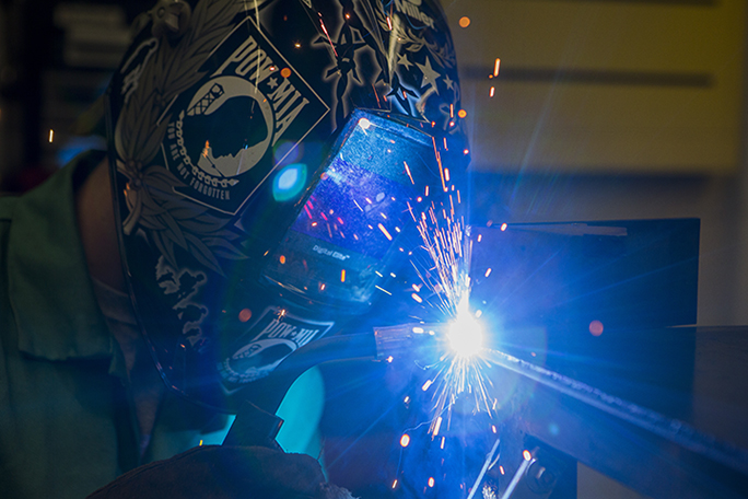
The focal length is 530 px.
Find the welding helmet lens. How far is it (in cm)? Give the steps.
Pixel: (360, 213)
Edge pixels: (305, 299), (417, 124)
Size in pixels = sqrt((417 - 305)^2 + (299 - 124)^2) = 208 px
Actual size ≈ 14.3 cm
Depth = focal length * actual size / size in pixels = 530 * 14.3 / 208 = 36.4 cm
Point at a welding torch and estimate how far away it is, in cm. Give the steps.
Pixel: (317, 354)
Edge pixels: (223, 441), (440, 323)
Size in pixels = sqrt((440 - 223)^2 + (441 - 323)^2) = 247 px
Actual size ≈ 14.8 cm
Depth = focal length * actual size / size in pixels = 530 * 14.8 / 247 = 31.8 cm
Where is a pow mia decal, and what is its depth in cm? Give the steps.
Pixel: (238, 119)
Edge pixels: (193, 198), (276, 49)
Size in pixels = sqrt((276 - 193)^2 + (198 - 49)^2) = 171 px
Actual size ≈ 11.4 cm
Depth = focal length * actual size / size in pixels = 530 * 11.4 / 171 = 35.3 cm
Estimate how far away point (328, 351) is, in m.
0.32
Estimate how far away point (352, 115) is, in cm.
34.8
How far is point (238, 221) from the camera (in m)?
0.35
